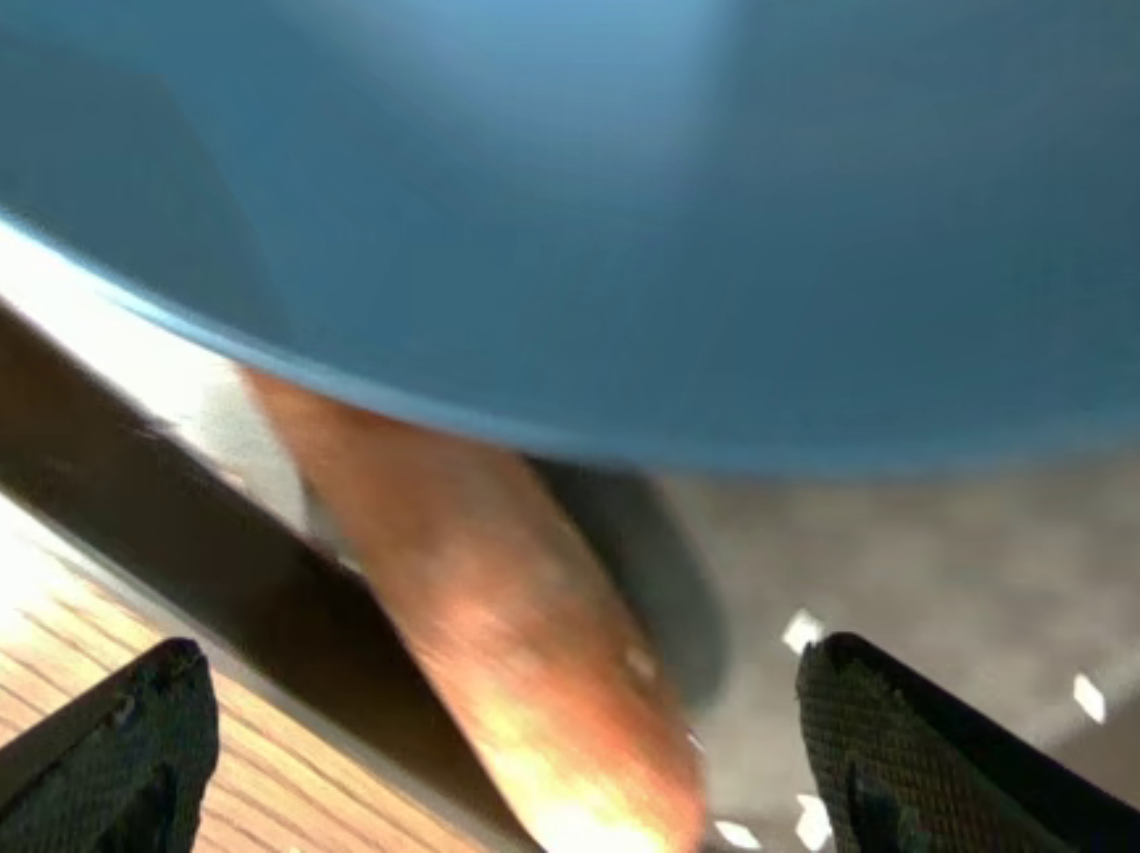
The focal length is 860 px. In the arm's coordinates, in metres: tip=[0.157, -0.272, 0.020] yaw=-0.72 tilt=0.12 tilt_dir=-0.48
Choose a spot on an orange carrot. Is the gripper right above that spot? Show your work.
Orange carrot: at (512, 617)
Going straight down, the gripper lands at: (488, 648)
Error right in the image ≈ 0.003 m
Error up in the image ≈ 0.004 m
Image right, in the arm's axes = (cos(yaw), sin(yaw)) = (cos(-0.72), sin(-0.72)) = (0.752, -0.659)
Image up, in the arm's axes = (-sin(yaw), cos(yaw)) = (0.659, 0.752)
Move = error right * image right + error up * image up = 0.003 * (0.752, -0.659) + 0.004 * (0.659, 0.752) = (0.005, 0.001) m
New position = tip + move = (0.157, -0.272) + (0.005, 0.001) = (0.162, -0.271) m
Length of the move = sqrt(0.005^2 + 0.001^2) = 0.005 m
Lined up (within 0.02 m)? 0.005 < 0.02, so yes
